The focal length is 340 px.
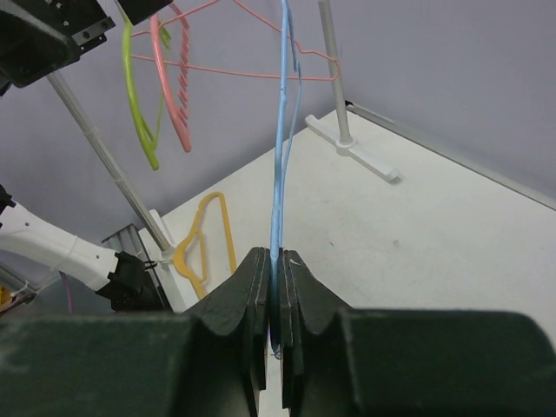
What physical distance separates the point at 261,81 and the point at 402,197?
1.560 feet

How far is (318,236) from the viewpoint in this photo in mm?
741

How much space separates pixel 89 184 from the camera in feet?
2.687

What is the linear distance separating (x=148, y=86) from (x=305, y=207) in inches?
17.87

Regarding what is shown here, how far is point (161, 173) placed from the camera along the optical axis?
89.9cm

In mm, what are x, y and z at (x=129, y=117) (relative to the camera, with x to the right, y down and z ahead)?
(-337, -207, 784)

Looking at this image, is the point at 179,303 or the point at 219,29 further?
the point at 219,29

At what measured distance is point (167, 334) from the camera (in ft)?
0.105

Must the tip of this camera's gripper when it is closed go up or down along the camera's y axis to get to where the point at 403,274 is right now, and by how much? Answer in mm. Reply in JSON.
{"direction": "down", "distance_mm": 106}

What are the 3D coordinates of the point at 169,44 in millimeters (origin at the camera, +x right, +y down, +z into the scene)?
(-234, -357, 745)

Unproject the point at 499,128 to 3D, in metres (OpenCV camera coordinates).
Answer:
(0.457, -0.162, 0.690)

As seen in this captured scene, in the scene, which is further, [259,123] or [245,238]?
[259,123]

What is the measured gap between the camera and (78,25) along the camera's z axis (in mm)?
300

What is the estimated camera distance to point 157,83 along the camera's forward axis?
777mm

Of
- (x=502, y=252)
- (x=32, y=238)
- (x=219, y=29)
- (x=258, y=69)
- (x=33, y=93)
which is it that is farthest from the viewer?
(x=258, y=69)

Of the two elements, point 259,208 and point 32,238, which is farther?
point 259,208

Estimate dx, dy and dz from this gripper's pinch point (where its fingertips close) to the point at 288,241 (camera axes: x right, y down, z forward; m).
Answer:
(0.031, 0.057, 0.604)

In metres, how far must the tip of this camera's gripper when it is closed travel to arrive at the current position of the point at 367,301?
0.515

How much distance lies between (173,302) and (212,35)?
1.994 ft

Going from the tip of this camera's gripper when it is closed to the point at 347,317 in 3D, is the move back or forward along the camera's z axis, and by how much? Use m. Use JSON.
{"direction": "back", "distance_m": 0.115}

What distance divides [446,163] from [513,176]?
5.30 inches

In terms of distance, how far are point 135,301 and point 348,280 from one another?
41.6 cm

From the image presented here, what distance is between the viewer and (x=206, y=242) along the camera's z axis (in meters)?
0.817

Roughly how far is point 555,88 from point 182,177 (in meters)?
0.823

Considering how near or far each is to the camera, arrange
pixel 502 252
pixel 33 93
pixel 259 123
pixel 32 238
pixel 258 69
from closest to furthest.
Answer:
pixel 32 238
pixel 502 252
pixel 33 93
pixel 258 69
pixel 259 123

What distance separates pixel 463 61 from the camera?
0.675 meters

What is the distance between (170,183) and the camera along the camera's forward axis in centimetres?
93.0
